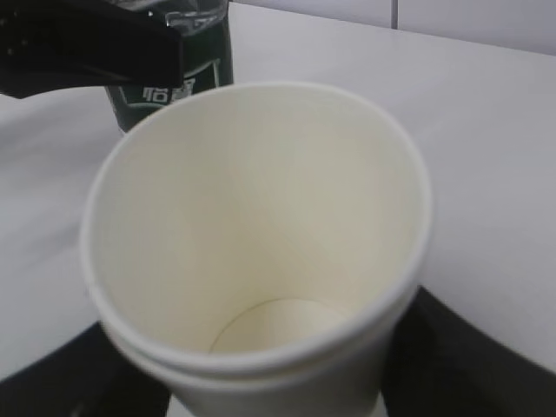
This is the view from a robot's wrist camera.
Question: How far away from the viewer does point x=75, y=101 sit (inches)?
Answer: That's 18.5 in.

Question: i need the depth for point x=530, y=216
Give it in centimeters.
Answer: Around 21.3 cm.

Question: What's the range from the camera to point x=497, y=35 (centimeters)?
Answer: 38.6 cm, roughly.

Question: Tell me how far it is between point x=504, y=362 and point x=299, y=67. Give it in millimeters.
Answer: Somewhere around 396 mm.

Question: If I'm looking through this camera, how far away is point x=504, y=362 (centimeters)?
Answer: The camera is 7.0 cm from point x=504, y=362.

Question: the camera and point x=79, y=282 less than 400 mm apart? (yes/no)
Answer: yes

